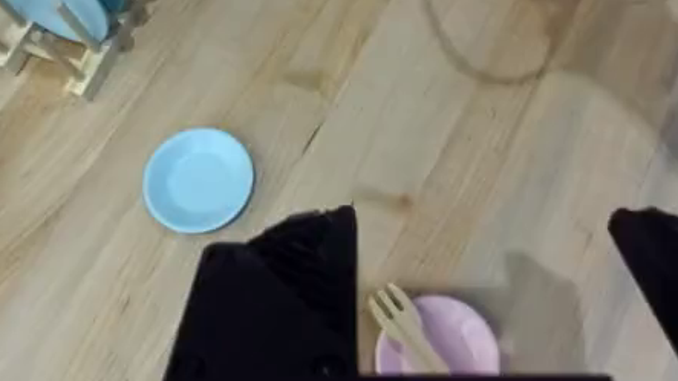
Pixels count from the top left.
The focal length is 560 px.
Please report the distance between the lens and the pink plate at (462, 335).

About 366mm from the camera.

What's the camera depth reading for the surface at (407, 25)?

Roughly 443mm from the viewpoint.

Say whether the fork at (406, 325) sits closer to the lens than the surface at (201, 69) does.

yes

